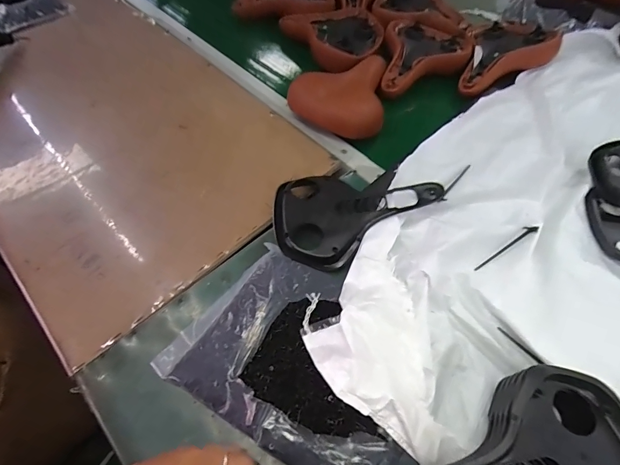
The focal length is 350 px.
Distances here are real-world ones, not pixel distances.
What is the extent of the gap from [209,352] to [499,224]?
16.70 inches

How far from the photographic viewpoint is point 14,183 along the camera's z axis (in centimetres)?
59.3

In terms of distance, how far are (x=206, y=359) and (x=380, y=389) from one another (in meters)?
0.204

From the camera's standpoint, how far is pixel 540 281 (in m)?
0.460

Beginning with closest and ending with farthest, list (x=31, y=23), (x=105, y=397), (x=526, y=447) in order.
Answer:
1. (x=526, y=447)
2. (x=105, y=397)
3. (x=31, y=23)

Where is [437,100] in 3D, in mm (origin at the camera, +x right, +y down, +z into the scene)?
(271, -278, 734)

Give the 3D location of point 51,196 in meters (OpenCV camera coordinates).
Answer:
(-0.473, -0.066, 0.633)

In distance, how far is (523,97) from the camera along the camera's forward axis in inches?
27.21

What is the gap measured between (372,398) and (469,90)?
653mm

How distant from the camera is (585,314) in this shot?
1.441 feet

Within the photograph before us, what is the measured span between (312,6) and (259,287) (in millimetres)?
752

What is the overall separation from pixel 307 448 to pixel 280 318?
5.54 inches

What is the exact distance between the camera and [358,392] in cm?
35.2

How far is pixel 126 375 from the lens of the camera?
42.6 centimetres

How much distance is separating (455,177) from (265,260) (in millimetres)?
347

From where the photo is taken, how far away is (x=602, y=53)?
0.772 m

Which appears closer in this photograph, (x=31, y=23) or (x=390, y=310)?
(x=390, y=310)

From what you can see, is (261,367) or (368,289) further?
(368,289)

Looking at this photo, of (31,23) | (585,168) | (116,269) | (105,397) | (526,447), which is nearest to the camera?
(526,447)

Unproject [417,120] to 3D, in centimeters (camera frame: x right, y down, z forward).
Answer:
(22.0, -23.0, 71.2)

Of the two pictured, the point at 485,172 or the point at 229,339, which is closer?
the point at 229,339

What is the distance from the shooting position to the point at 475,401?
0.413m

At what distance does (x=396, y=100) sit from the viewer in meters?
0.722
